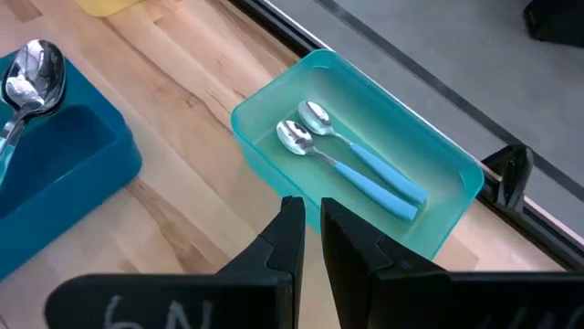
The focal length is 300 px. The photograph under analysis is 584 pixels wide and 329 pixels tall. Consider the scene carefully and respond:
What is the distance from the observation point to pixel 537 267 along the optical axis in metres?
0.275

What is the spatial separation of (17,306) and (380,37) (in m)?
1.754

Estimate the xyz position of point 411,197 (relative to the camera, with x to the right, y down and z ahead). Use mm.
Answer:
(117, 33, 284)

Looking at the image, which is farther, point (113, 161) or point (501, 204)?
point (501, 204)

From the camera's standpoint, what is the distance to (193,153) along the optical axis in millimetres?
290

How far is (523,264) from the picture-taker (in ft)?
0.903

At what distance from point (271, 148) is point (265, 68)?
0.350ft

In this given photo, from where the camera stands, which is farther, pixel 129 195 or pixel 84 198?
pixel 129 195

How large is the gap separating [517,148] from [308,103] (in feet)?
0.694

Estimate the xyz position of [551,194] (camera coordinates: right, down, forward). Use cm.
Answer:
(115.8, 13.7, 130.2)

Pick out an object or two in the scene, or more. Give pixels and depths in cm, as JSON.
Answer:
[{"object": "teal tray", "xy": [438, 156], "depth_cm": 26.5}]

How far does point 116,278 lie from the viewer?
0.035 meters

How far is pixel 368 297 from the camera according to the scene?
0.207 feet

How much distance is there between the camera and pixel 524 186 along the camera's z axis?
0.901ft

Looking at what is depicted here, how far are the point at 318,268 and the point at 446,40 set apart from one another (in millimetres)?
1828

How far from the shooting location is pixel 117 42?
339mm

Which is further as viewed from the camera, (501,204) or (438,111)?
(438,111)

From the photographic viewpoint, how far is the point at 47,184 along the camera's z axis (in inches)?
10.29
